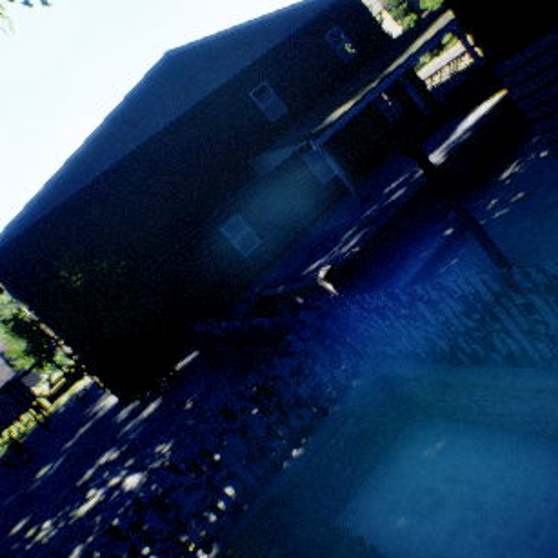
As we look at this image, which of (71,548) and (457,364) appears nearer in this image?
(457,364)

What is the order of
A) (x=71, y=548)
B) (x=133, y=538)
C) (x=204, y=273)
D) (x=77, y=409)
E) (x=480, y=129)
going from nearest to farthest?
1. (x=133, y=538)
2. (x=71, y=548)
3. (x=480, y=129)
4. (x=204, y=273)
5. (x=77, y=409)

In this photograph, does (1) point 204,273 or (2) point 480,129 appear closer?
(2) point 480,129

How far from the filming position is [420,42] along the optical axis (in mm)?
22575

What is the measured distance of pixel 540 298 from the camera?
4.94m

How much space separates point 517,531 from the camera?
5.75 meters

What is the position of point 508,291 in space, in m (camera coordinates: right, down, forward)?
(2.15, 0.12, 5.26)

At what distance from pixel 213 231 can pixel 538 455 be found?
18670 mm

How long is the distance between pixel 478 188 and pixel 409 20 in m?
51.0

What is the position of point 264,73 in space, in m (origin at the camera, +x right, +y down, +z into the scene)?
(-0.55, -8.98, 25.29)

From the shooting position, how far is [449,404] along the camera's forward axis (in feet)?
25.2

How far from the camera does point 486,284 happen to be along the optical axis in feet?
17.8

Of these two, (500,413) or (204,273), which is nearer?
(500,413)

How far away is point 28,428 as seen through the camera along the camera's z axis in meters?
43.8

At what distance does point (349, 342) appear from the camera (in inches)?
344

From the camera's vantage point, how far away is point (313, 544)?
635 centimetres

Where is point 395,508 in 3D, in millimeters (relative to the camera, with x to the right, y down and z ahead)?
(1524, 2946, 7484)

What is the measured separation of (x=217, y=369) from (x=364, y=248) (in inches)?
207

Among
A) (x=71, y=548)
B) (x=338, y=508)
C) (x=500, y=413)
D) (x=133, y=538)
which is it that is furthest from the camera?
(x=71, y=548)

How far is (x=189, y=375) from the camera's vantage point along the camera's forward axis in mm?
18165

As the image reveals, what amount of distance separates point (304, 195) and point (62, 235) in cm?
983

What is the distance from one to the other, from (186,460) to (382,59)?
21.6m

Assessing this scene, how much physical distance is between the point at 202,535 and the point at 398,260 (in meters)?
9.11
